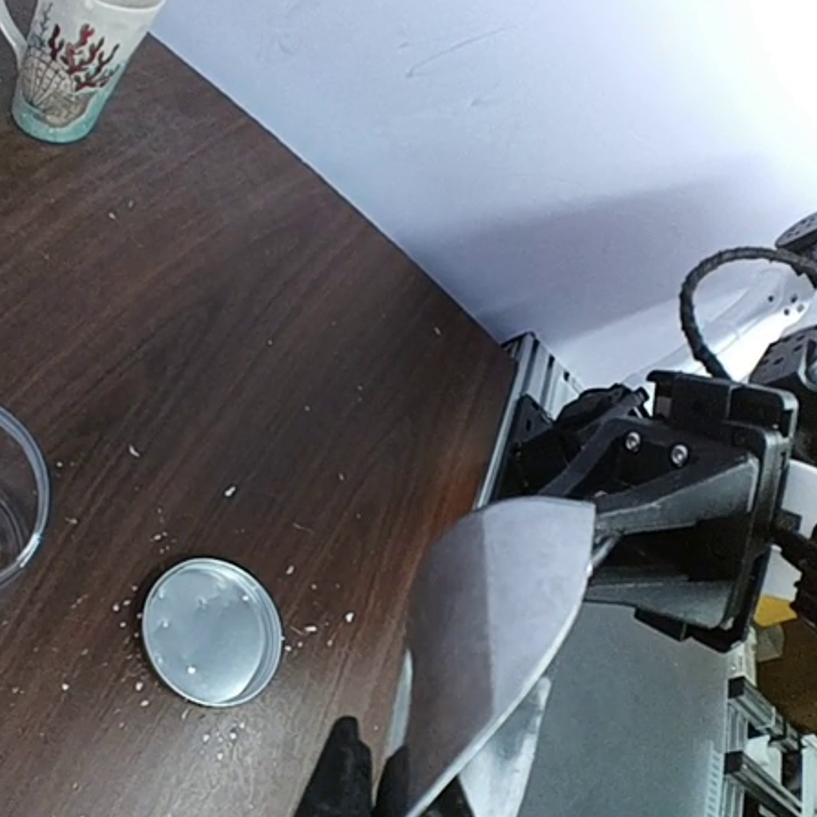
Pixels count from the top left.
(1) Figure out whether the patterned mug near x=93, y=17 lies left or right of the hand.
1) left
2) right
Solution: 1)
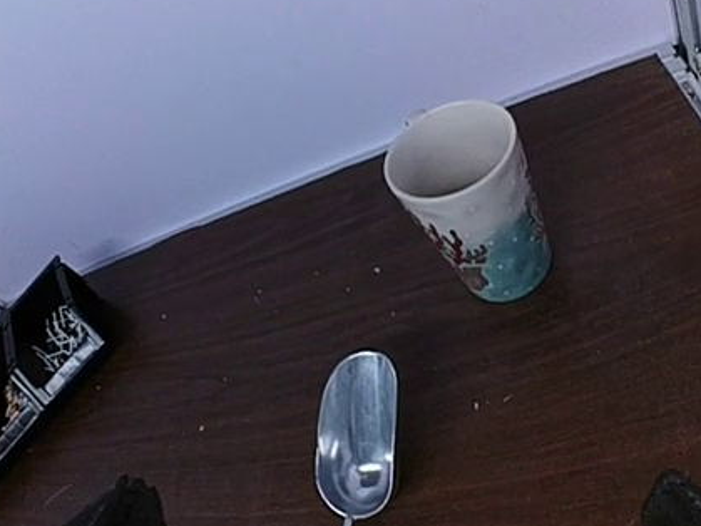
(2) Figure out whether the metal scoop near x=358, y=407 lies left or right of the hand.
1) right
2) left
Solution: 2)
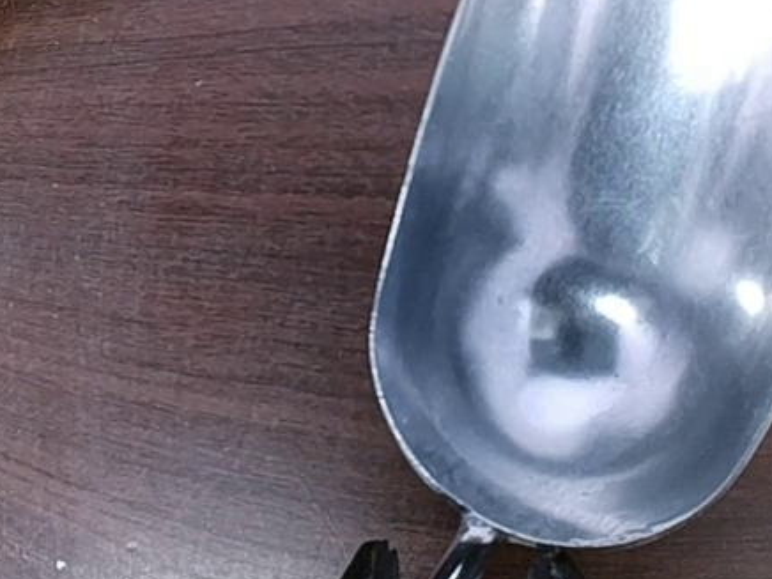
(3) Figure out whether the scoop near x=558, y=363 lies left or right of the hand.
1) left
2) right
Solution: 2)
